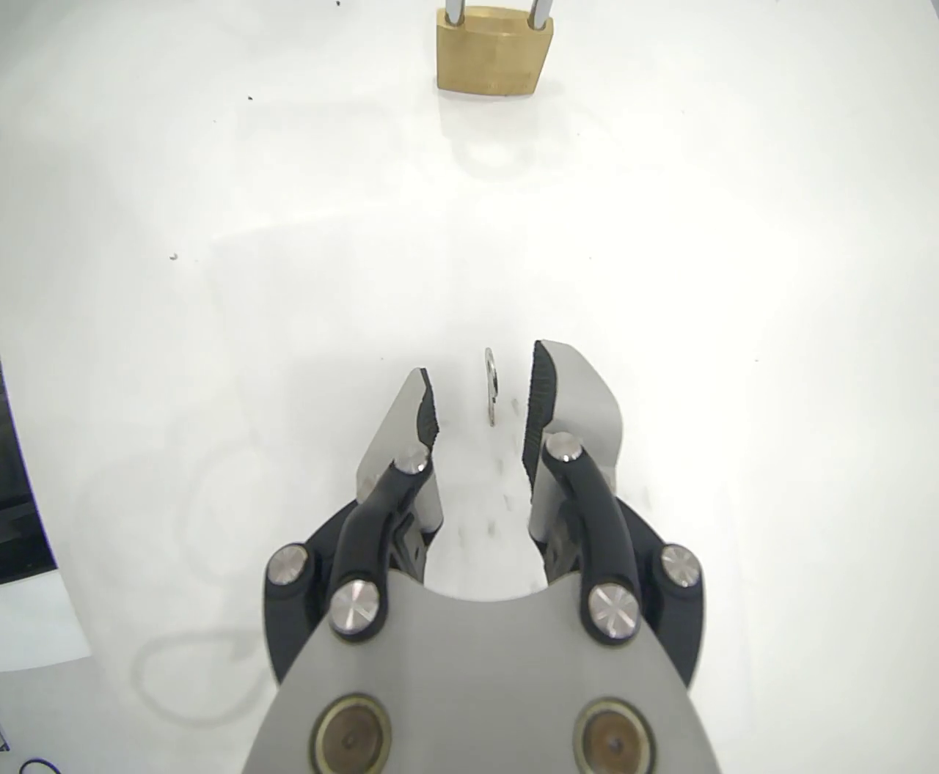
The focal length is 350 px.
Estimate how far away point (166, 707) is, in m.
0.142
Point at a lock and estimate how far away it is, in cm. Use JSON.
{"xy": [495, 50], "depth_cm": 13.2}
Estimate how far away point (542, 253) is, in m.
0.157
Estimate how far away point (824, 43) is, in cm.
17.4
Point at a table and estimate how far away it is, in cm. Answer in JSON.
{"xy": [221, 220], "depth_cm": 14.4}
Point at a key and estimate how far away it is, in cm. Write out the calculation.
Pixel: (491, 385)
Edges: (489, 347), (494, 424)
Apparent size = sqrt((494 - 489)^2 + (424 - 347)^2) = 77 px
Physical size: about 3.4 cm
Depth = focal length * physical size / apparent size = 350 * 3.4 / 77 = 15.5 cm
